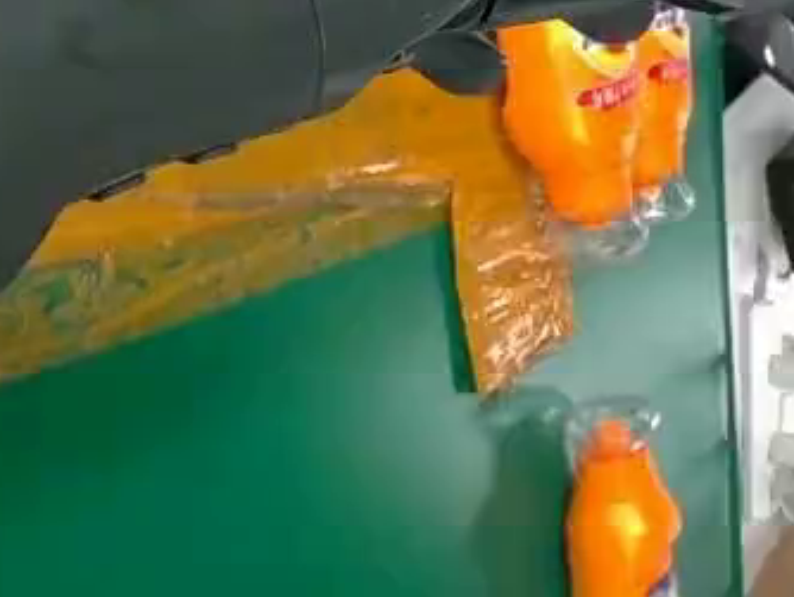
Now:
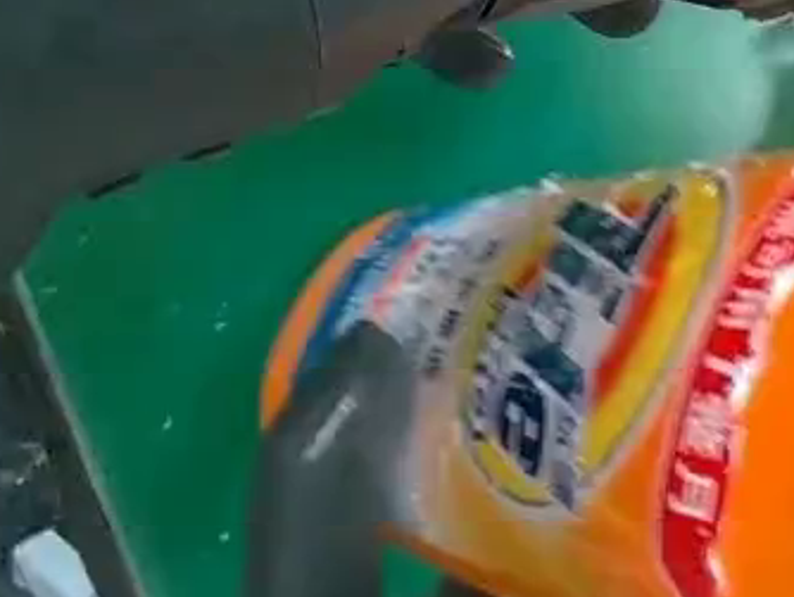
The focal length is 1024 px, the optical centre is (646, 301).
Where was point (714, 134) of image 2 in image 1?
[442, 497]
